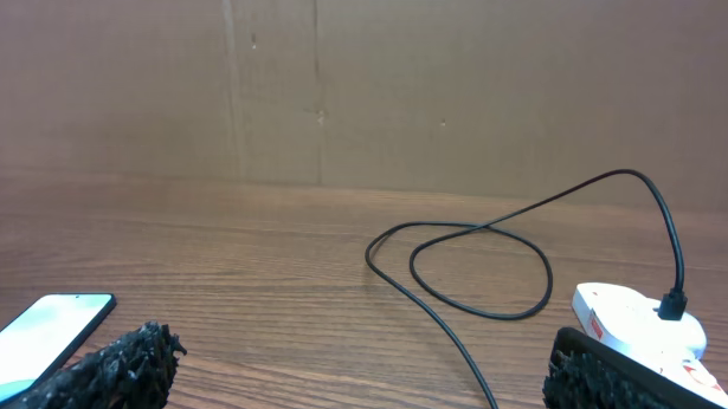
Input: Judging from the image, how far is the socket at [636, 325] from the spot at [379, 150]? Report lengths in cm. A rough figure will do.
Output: About 42 cm
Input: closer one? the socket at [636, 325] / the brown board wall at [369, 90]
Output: The socket
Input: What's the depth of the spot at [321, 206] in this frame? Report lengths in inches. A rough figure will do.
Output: About 23 in
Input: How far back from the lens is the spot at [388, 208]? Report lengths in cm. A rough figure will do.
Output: About 58 cm
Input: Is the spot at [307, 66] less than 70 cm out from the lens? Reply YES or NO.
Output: YES
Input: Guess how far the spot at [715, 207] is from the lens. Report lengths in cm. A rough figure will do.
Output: About 57 cm
